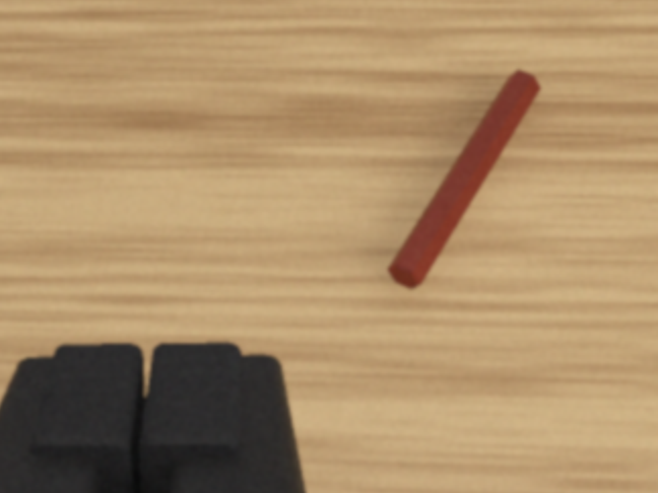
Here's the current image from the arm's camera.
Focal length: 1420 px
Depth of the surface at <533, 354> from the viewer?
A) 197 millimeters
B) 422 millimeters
A

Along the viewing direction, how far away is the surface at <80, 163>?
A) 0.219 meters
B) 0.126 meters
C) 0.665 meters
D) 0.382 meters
A

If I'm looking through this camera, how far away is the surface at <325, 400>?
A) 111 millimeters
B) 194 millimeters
B

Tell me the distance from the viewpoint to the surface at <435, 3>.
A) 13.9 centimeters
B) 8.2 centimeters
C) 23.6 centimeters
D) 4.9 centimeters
C

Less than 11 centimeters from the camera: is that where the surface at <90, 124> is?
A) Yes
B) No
B

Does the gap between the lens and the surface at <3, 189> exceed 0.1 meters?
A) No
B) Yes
B

